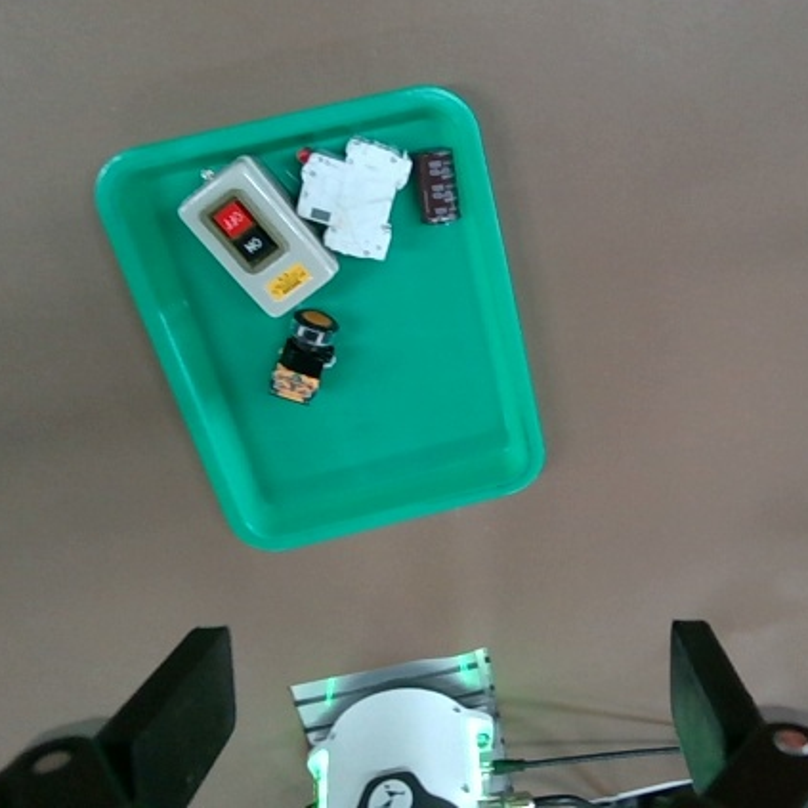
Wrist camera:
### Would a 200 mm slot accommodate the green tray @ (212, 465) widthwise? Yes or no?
No

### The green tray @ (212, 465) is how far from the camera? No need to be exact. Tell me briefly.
The green tray @ (212, 465) is at a depth of 577 mm.

